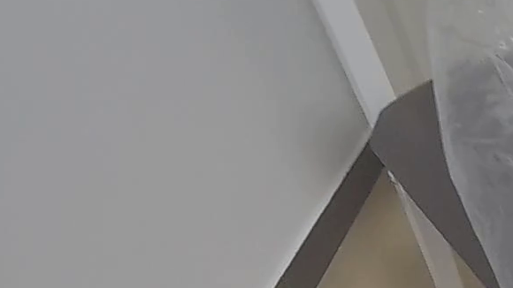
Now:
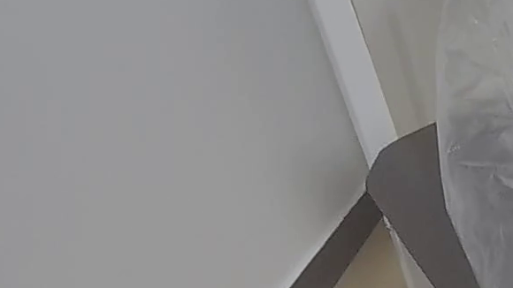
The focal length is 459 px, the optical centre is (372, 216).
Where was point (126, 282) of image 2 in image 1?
[146, 255]
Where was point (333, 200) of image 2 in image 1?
[336, 155]
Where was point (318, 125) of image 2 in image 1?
[315, 86]
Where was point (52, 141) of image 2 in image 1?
[61, 129]
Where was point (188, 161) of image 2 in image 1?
[193, 133]
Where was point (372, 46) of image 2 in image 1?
[362, 5]
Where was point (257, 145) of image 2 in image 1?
[257, 111]
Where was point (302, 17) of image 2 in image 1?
out of view
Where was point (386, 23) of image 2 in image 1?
out of view
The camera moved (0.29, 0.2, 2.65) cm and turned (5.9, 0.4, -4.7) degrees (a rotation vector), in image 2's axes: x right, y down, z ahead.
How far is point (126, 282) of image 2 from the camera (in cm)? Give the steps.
Same point in image 1: (146, 255)
Lens distortion: too large to triangulate
Depth ~ 55.5 cm
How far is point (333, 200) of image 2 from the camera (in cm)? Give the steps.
Same point in image 1: (336, 155)
Lens distortion: small
Corrected for the turn = (336, 155) rotated by (-5.9, -0.4, 4.7) degrees = (336, 200)
Shift in x = 336 - 333 = 3 px, too small to triangulate
Depth ~ 94.3 cm
